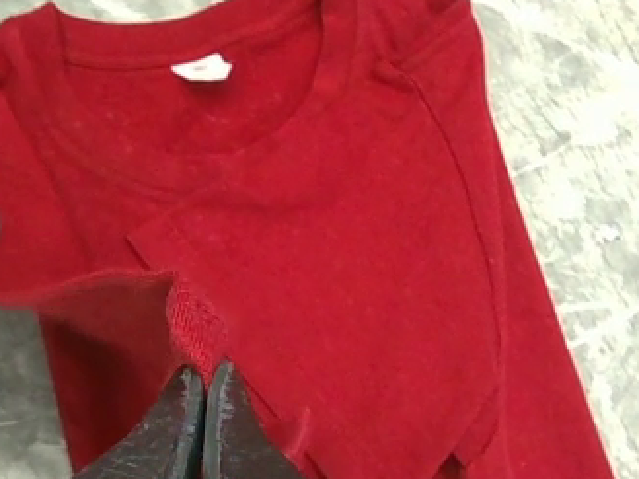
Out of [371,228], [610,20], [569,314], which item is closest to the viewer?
[371,228]

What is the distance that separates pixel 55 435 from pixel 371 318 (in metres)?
0.16

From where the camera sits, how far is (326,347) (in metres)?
0.38

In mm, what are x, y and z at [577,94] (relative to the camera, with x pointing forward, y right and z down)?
(476, 151, -85)

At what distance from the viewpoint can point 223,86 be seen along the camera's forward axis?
39.5cm

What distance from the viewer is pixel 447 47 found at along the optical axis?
424 mm

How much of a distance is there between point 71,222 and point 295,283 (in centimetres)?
11.2

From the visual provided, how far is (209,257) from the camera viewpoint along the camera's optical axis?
369mm

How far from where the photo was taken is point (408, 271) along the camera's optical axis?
396mm

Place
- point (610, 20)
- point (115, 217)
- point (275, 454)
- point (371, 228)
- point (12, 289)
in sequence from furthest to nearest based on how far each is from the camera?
point (610, 20)
point (371, 228)
point (115, 217)
point (12, 289)
point (275, 454)

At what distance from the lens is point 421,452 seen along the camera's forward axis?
1.209 ft

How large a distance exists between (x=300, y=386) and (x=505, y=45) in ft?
0.78

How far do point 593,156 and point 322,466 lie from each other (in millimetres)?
246

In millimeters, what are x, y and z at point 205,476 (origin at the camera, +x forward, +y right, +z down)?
(91, -14, 29)

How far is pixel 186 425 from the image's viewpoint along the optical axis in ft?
0.35

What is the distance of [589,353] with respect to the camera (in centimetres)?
43.7

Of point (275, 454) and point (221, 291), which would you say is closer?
point (275, 454)

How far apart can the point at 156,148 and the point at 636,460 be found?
0.31 m

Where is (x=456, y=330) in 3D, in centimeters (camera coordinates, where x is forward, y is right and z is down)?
(39.4, 6.8, 4.6)

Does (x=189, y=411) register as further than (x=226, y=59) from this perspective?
No

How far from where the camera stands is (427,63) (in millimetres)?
422

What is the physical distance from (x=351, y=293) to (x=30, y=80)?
18.7cm

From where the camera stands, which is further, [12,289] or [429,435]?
[429,435]
